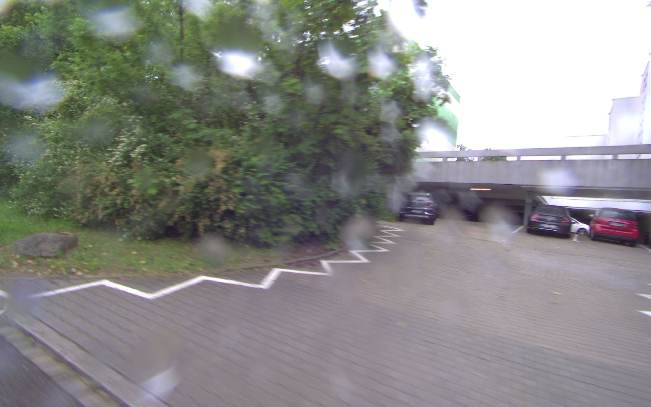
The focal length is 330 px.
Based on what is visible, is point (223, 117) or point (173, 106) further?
point (223, 117)

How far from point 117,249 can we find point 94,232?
6.59ft

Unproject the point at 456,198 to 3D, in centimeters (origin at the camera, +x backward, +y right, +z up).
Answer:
(-3268, 1266, 134)

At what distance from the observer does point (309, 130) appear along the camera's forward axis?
7850 millimetres

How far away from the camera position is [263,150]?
263 inches

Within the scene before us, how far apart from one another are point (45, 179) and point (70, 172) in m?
0.59

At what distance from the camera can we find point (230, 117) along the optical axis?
8065 millimetres

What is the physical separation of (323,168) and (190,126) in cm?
321

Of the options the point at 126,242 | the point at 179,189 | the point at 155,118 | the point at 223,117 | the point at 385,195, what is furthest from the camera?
the point at 385,195

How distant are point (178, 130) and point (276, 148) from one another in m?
2.92

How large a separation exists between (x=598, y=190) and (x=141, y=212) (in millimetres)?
20169

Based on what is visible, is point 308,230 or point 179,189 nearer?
point 179,189

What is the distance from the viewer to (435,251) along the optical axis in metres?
9.04

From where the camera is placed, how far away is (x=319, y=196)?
7.38 m

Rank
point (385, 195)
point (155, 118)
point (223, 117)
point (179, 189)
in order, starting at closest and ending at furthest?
point (179, 189)
point (155, 118)
point (223, 117)
point (385, 195)

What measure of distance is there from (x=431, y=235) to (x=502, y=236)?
5.15m

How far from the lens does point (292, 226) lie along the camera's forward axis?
24.2 ft

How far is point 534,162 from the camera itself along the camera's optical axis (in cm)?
1800

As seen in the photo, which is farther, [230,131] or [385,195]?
[385,195]

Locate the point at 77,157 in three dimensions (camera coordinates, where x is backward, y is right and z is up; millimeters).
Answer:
(-7863, -5854, 1235)

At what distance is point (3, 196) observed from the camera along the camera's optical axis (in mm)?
10509

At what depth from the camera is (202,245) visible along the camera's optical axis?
6850 millimetres

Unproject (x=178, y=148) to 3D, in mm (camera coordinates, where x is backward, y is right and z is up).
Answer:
(-7160, -3186, 1318)
